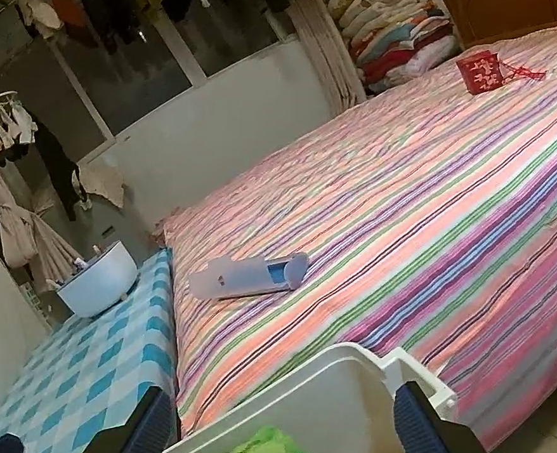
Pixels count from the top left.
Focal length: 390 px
[INFO] Euclidean the bed at x=474, y=212–pixel x=119, y=185: 7.5 feet
[INFO] point-to-point distance pixel x=131, y=226–pixel x=145, y=228: 1.3 feet
[INFO] more distant: pixel x=145, y=228 or the bed at x=474, y=212: Pixel x=145, y=228
[INFO] estimated depth of pixel x=131, y=226: 7.3 feet
[INFO] spatial distance pixel x=425, y=153 to pixel x=316, y=21: 8.3 feet
